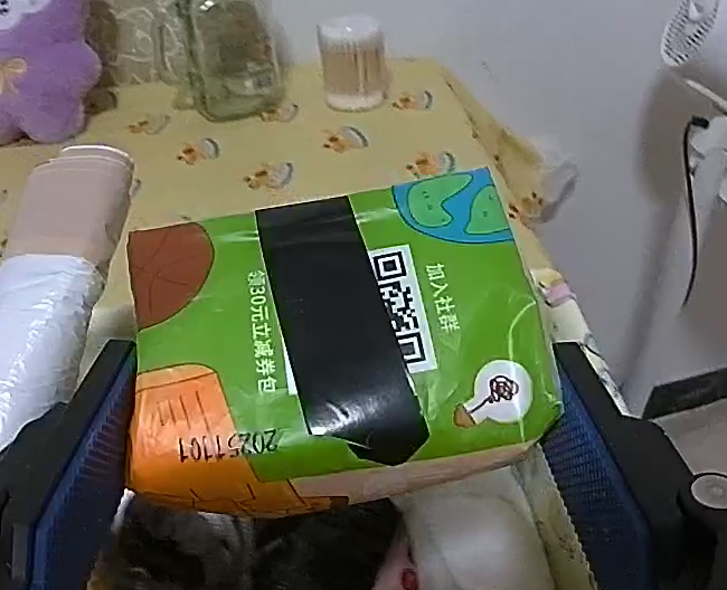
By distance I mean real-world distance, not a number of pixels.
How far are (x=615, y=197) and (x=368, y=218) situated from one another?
0.778m

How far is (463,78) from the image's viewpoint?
2.296ft

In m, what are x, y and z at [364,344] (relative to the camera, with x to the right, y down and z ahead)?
(0.000, 0.008, 0.109)

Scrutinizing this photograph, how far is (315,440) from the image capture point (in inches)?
4.06

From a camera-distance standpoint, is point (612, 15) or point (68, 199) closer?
point (68, 199)

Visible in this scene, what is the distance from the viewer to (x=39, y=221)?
5.69 inches

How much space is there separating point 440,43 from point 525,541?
0.581m

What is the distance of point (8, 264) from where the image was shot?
14.0cm

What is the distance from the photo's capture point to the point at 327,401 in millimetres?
105

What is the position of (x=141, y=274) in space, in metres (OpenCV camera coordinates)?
(-0.039, -0.003, 0.119)

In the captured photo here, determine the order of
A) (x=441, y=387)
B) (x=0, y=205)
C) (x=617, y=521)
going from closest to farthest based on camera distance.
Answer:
1. (x=617, y=521)
2. (x=441, y=387)
3. (x=0, y=205)

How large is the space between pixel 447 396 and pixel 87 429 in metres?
0.054

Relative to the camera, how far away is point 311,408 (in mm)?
105

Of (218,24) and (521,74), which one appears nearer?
(218,24)

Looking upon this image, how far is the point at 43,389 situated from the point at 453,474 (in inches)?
3.10

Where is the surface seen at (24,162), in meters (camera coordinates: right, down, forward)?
(-0.291, -0.105, 0.533)

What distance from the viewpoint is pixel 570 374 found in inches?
4.20

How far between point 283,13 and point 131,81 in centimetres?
17.2

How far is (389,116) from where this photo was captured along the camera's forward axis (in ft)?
1.818

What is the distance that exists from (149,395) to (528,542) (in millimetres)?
142

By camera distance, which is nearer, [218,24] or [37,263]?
[37,263]

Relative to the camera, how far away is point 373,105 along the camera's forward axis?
57.3 centimetres

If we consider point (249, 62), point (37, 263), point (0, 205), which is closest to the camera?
point (37, 263)
